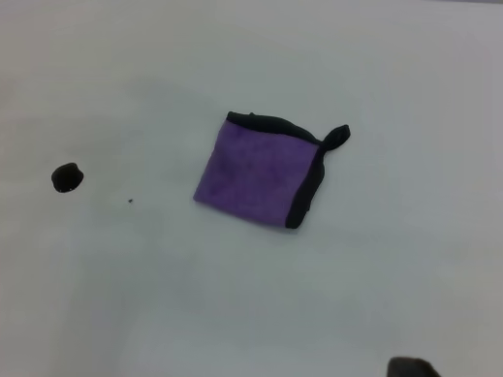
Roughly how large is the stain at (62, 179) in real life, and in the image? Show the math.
Real span ≈ 3.0 cm
Edge pixels: (53, 184), (80, 171)
Apparent span = √((80 − 53)² + (184 − 171)²) = 30 px
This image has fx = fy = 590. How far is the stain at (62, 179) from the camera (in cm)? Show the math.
Depth = focal length × real span ÷ apparent span = 590 × 3.0 ÷ 30 = 59.0 cm
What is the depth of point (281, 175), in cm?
58.9
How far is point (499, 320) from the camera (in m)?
0.503
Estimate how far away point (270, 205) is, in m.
0.570
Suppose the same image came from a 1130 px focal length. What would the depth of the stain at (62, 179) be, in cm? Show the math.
Depth = focal length × real span ÷ apparent span = 1130 × 3.0 ÷ 30 = 113.0 cm
